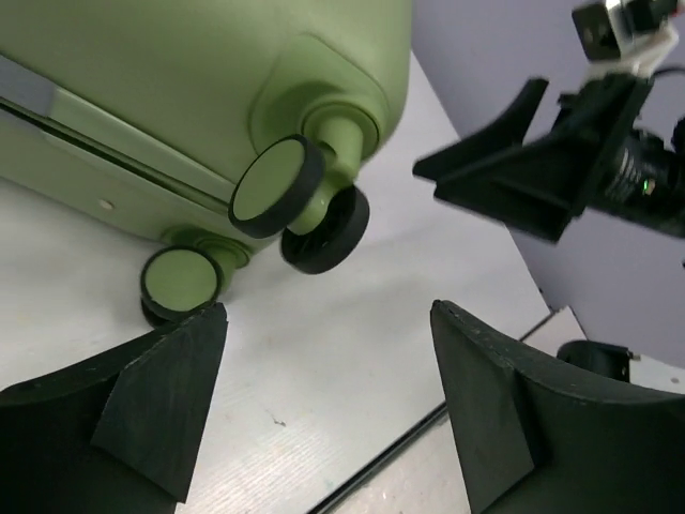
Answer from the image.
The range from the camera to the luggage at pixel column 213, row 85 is 20.4 cm.
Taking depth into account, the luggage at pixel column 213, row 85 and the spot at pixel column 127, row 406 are 16.9 cm apart.
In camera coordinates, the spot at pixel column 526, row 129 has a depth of 32.9 cm.
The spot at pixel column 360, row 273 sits 45.2 cm from the camera.
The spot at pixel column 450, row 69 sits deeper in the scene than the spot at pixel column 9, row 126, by 57.5 cm.
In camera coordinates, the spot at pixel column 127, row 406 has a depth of 8.3 cm.
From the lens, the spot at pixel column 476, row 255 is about 60.6 cm away.
